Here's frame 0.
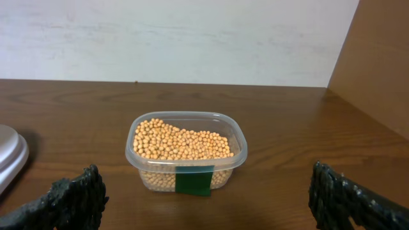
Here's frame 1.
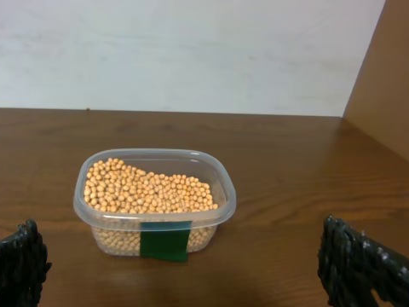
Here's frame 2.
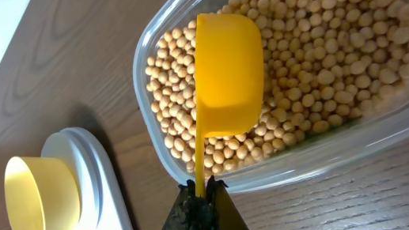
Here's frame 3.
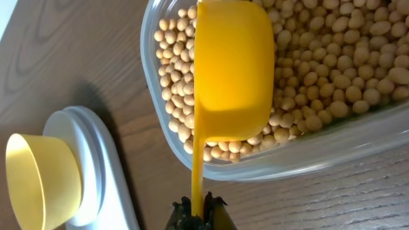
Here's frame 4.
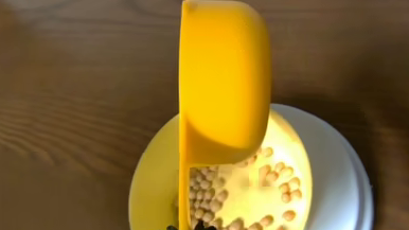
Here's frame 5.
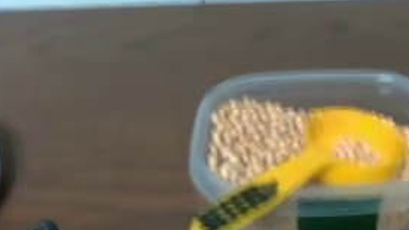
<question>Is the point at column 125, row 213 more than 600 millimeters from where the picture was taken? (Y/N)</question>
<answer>N</answer>
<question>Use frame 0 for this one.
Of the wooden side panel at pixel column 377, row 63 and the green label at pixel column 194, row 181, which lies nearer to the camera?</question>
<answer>The green label is closer to the camera.</answer>
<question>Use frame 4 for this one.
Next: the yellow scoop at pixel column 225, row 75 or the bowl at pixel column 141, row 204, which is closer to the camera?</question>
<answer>Closer: the yellow scoop</answer>
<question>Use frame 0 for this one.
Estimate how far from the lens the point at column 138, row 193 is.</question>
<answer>It's roughly 279 millimeters from the lens.</answer>
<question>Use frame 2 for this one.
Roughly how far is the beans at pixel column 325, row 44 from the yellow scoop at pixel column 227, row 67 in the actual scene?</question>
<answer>They're about 63 millimeters apart.</answer>
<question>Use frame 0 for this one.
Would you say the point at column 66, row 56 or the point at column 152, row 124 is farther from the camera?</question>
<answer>It would be the point at column 66, row 56.</answer>
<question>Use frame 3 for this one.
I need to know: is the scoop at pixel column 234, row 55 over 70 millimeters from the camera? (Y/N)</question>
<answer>Y</answer>
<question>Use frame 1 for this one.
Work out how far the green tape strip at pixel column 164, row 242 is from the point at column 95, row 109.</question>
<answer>I'd say 407 millimeters.</answer>
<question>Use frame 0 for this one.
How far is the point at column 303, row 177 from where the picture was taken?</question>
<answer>The camera is 337 millimeters from the point at column 303, row 177.</answer>
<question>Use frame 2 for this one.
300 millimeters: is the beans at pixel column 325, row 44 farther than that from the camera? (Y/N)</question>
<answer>N</answer>
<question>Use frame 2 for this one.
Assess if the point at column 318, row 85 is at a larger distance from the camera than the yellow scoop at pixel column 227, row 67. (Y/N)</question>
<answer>Y</answer>
